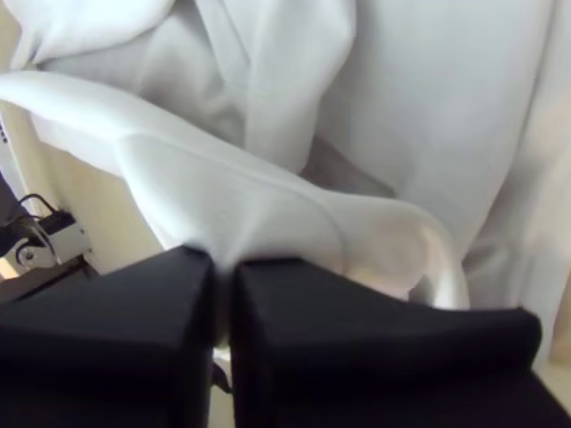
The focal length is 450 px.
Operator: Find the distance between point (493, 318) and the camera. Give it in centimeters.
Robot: 4.5 centimeters
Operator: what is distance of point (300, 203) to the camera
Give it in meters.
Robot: 0.103 meters
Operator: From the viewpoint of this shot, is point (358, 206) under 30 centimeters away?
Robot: yes
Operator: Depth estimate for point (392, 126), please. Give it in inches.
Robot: 7.0 inches
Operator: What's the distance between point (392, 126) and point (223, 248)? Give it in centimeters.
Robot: 11.1 centimeters
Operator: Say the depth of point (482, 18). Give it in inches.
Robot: 5.2 inches
